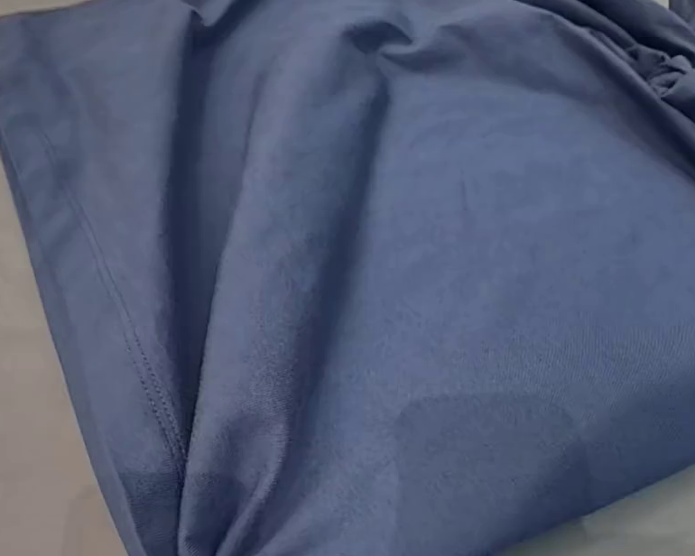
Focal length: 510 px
Would you say point 309,545 is behind point 189,139, depth-wise, from the camera's view?
1. Yes
2. No
=> 2
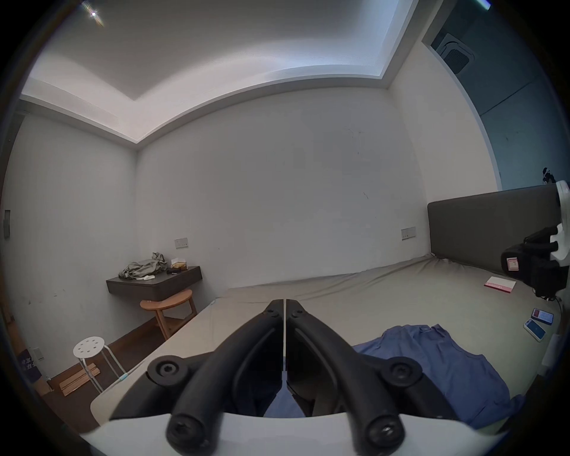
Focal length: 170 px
Would you say point 216,268 is behind point 392,318, depth-wise, from the camera's view?
1. Yes
2. No
=> 1
